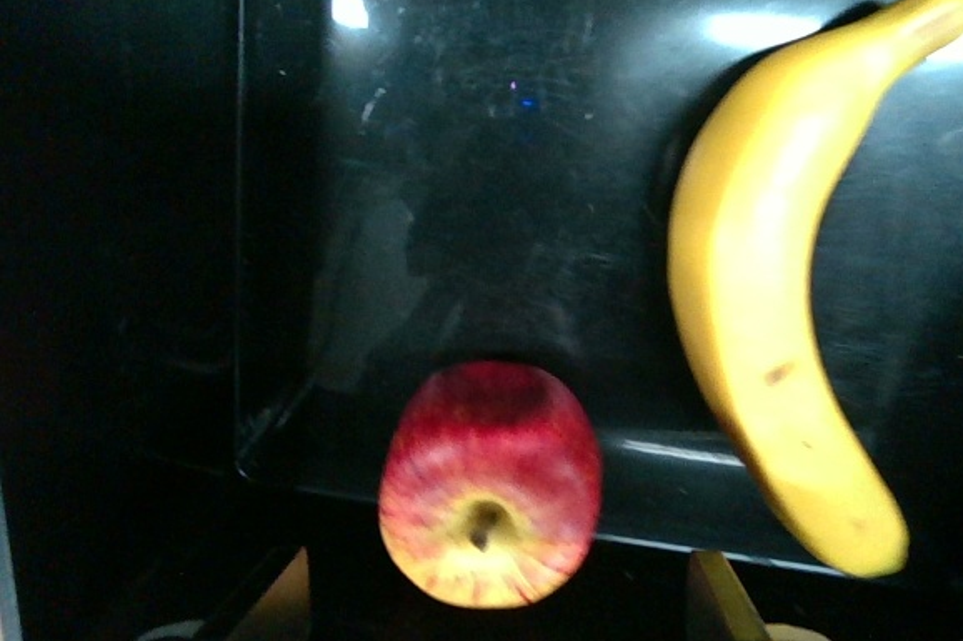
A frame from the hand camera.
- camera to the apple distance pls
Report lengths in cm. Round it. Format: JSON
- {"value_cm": 17}
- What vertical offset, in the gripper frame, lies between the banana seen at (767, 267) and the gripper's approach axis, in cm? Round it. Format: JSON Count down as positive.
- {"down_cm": -8}
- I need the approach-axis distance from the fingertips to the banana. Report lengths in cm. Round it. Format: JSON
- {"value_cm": 2}
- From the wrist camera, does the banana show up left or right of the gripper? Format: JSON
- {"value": "right"}
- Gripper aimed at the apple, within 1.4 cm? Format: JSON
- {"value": false}
